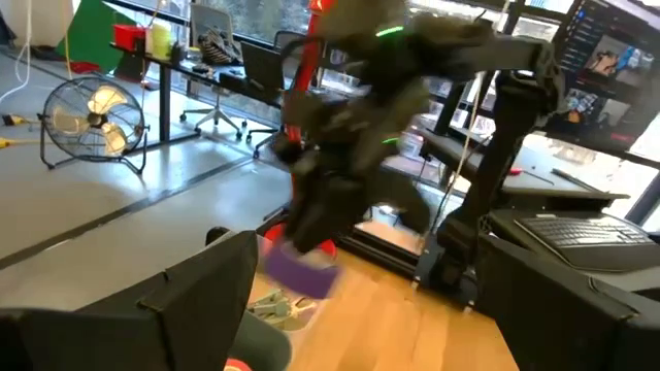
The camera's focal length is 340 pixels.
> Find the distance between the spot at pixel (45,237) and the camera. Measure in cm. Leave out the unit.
161.8
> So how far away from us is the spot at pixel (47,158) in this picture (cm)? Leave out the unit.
221.6
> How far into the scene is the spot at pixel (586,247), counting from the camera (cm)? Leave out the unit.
79.5
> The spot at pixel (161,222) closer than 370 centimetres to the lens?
yes
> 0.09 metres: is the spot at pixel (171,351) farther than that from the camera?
no
